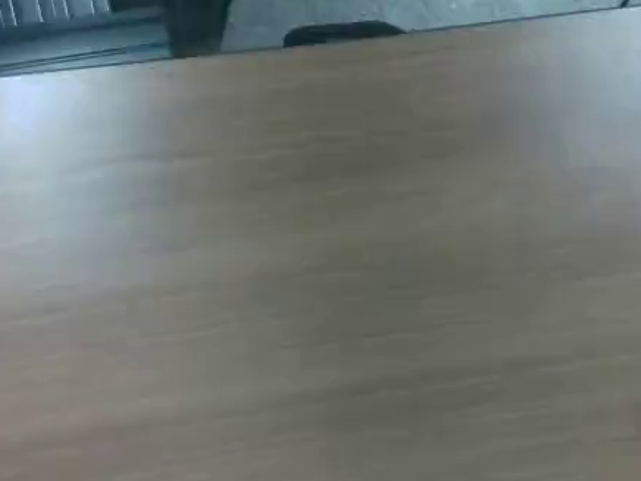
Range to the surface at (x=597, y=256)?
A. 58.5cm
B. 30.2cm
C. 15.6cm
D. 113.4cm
A
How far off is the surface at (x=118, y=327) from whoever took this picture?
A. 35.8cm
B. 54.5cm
B
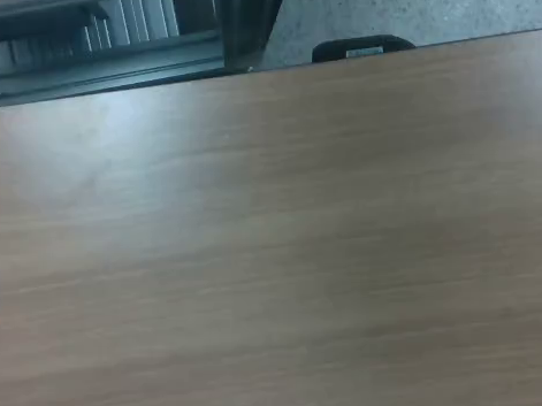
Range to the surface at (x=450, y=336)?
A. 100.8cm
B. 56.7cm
B
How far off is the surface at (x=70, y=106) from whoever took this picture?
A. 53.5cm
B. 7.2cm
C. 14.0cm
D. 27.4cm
A
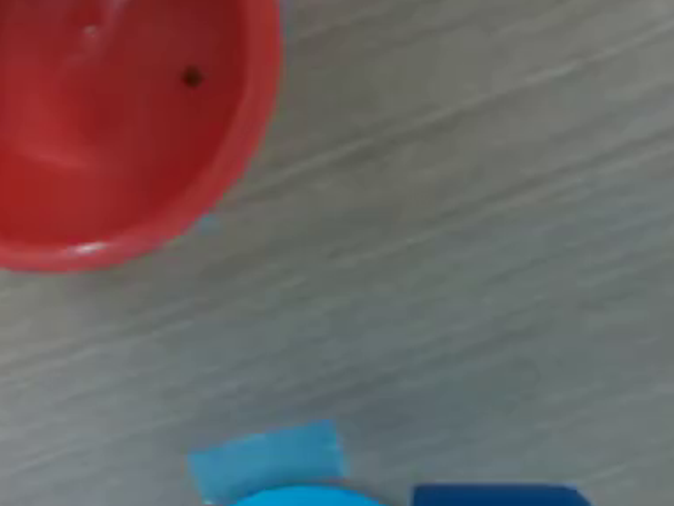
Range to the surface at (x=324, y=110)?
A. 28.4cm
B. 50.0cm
A
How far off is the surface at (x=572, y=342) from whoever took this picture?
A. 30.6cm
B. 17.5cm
A
